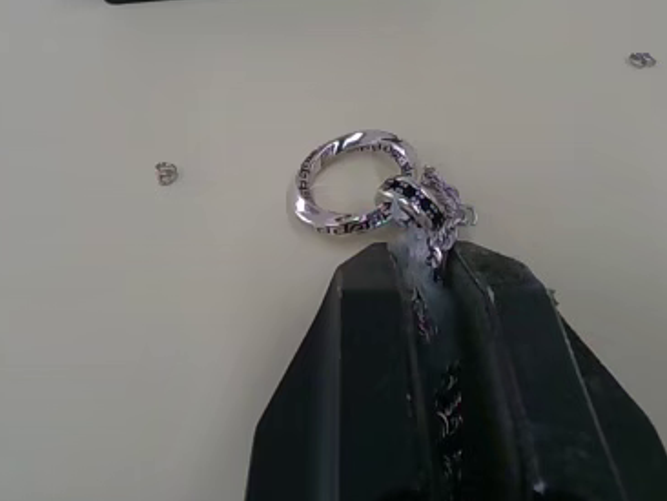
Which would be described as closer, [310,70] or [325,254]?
[325,254]

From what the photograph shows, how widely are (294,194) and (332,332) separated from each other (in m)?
0.039

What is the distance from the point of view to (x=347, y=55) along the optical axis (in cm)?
12.9

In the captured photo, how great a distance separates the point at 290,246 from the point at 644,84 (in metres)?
0.070

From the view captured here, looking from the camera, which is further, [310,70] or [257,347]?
[310,70]

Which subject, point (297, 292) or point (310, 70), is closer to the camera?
point (297, 292)

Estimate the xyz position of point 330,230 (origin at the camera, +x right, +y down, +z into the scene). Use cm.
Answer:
(0.0, -0.3, 10.6)

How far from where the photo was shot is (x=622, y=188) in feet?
0.364

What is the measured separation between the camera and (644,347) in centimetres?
9.6

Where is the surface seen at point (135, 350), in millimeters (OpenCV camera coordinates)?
(-26, 13, 98)

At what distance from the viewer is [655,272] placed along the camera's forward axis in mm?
103

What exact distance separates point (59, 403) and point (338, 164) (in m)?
0.053

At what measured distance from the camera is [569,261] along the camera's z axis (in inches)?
4.09

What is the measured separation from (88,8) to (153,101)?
1.20 inches

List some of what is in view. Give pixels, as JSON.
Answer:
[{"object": "chain", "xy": [443, 221]}]

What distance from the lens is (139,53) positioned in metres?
0.130

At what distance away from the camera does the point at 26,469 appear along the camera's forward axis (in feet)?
0.295

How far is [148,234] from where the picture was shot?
0.354 ft
